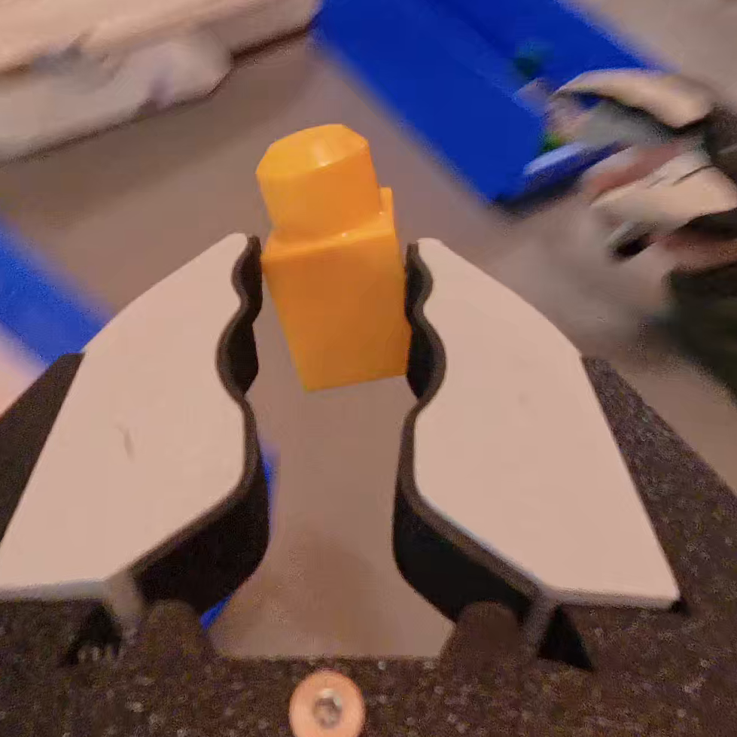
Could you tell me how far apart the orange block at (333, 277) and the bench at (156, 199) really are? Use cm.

They're about 32.2 cm apart.

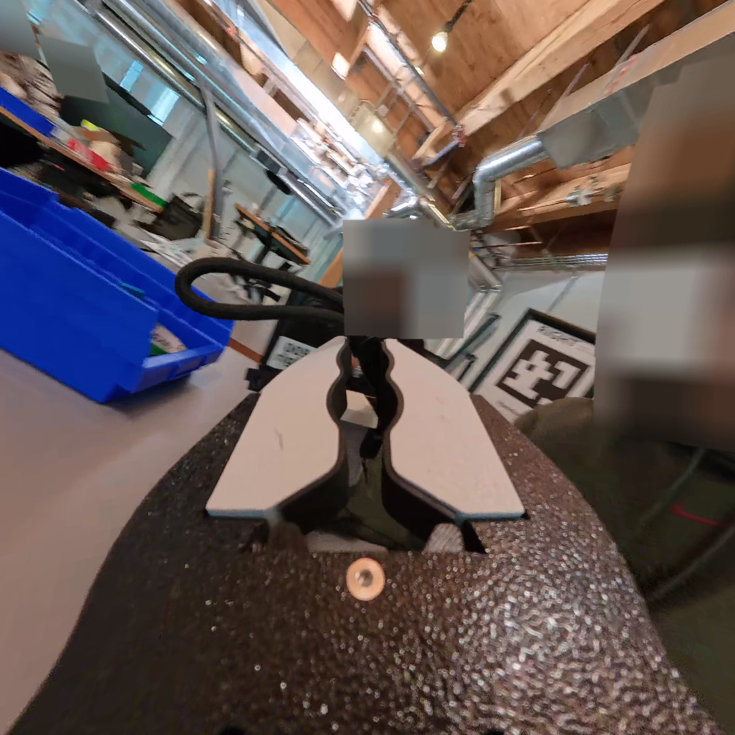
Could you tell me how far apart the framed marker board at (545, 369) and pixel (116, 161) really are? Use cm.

They're about 449.4 cm apart.

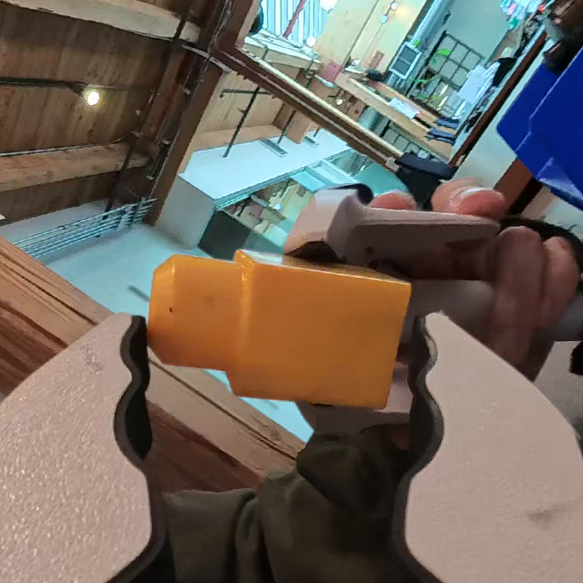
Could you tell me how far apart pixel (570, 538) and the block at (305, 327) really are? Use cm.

They're about 6.9 cm apart.

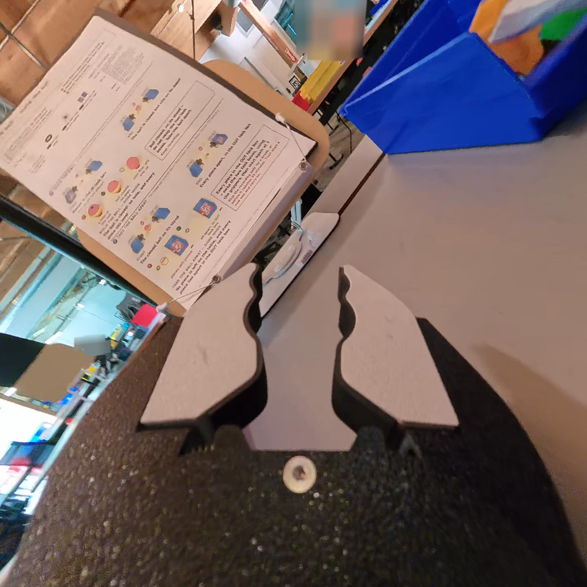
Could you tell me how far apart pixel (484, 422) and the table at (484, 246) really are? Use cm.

They're about 17.6 cm apart.

